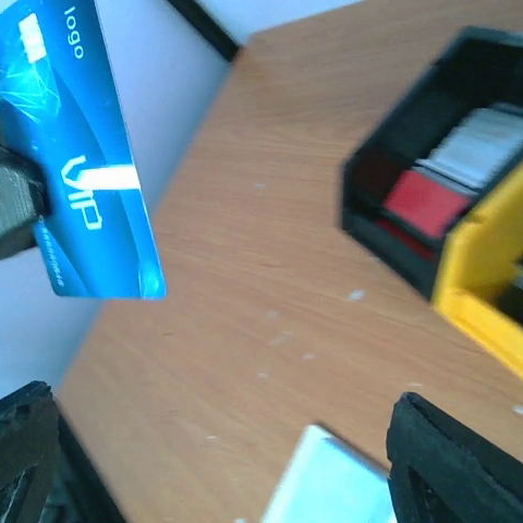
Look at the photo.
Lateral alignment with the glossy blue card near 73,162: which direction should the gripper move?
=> Left
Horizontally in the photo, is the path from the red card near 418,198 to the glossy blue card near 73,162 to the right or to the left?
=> Left
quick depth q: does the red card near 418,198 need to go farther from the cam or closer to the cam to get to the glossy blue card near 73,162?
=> Closer
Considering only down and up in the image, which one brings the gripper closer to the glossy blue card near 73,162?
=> Up
